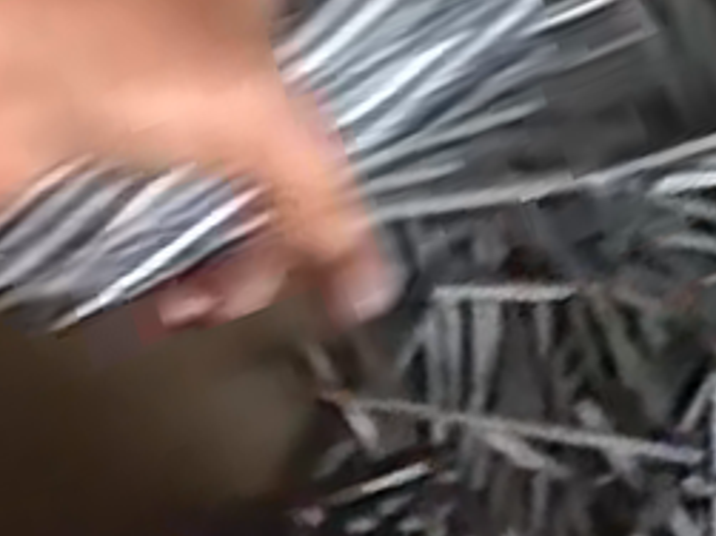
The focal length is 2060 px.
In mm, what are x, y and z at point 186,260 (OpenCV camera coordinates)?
(-36, -2, 439)

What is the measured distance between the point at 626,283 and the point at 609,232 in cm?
1.5

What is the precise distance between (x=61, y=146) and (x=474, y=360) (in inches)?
8.08

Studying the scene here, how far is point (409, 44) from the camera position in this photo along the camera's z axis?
17.08 inches

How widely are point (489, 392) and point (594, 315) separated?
0.123 feet

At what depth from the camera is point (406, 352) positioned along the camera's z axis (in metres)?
0.57

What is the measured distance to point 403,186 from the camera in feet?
1.47

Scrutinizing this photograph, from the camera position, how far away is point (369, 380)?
0.57 m

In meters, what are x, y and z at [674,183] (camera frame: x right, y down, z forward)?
(0.090, -0.024, 0.609)

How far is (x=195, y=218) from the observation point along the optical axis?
0.43m

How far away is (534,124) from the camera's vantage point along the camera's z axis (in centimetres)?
45.3

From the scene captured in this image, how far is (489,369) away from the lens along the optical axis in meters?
0.58

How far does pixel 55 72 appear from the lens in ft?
1.26

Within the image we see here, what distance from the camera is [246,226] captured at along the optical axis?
0.44 m

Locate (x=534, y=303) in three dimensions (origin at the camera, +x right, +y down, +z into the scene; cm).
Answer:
(4.9, 1.0, 58.8)
